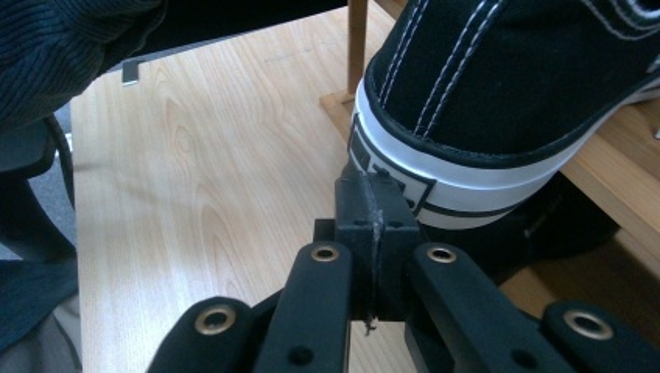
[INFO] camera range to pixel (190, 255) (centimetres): 31.9
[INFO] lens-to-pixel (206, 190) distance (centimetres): 36.0
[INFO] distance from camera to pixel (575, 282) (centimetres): 29.6
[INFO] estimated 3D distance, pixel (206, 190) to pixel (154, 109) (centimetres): 15.4
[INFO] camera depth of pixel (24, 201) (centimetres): 42.0
